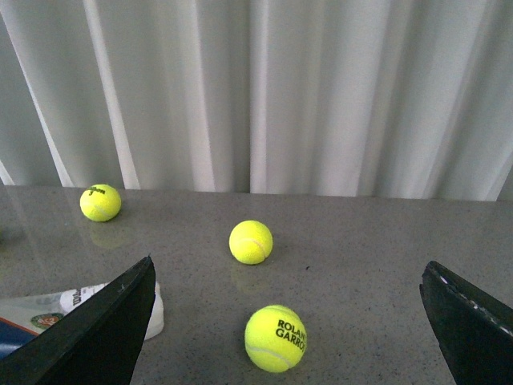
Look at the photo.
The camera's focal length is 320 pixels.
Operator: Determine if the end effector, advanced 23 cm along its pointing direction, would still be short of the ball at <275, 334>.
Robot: No
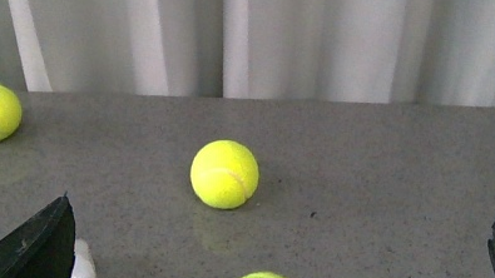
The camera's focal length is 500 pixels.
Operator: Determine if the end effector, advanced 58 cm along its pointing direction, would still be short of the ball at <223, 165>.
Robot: No
